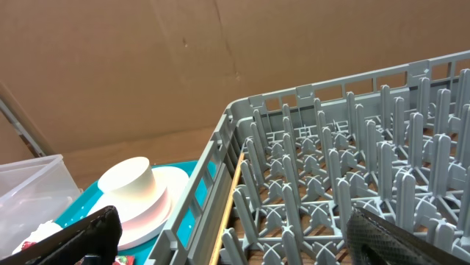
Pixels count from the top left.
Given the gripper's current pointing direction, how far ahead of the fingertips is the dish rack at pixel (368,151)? 0.211 m.
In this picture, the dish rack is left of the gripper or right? Right.
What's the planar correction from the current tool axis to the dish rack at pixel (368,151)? Right by 0.182 m, down by 0.087 m.
